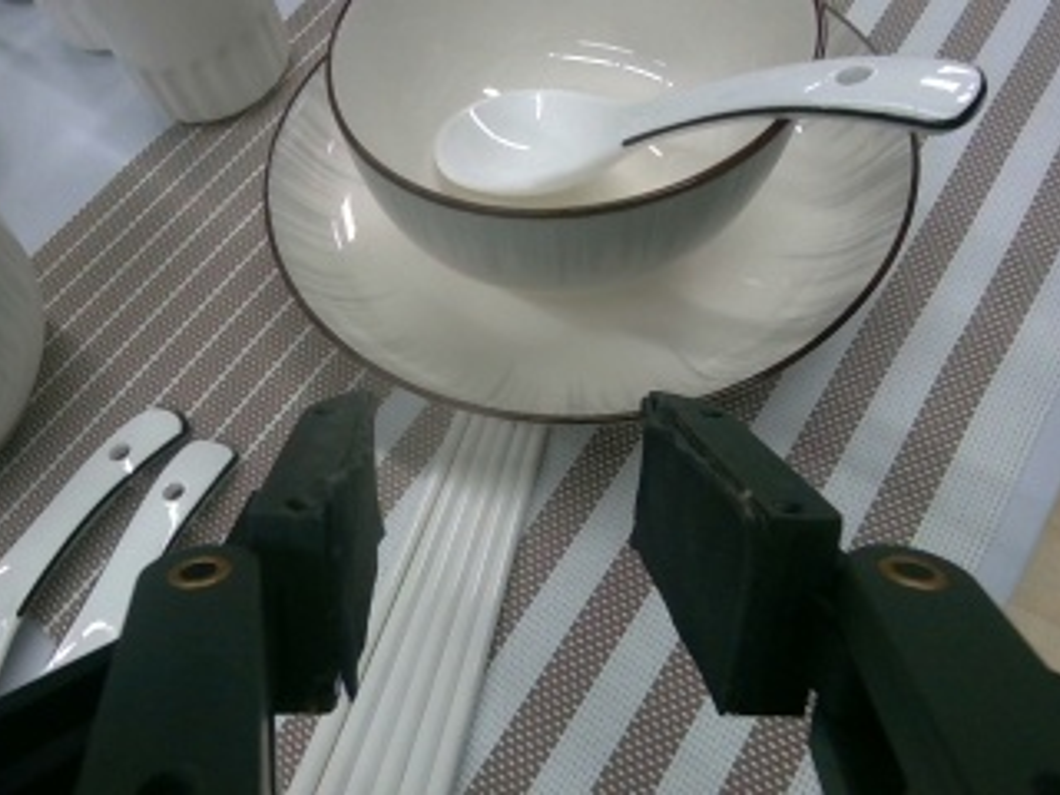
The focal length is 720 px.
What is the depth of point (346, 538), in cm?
7.9
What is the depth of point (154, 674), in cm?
5.5
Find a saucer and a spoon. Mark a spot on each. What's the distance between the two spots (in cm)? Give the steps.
Saucer: at (518, 356), depth ~ 20.5 cm
Spoon: at (528, 140), depth ~ 20.7 cm
Difference in the image plane ~ 6.2 cm
Depth difference = 20.7 - 20.5 = 0.2 cm
Straight-line distance = sqrt(difference in the image plane**2 + depth difference**2) = sqrt(6.2**2 + 0.2**2) = 6.2 cm
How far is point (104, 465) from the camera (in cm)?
20.6
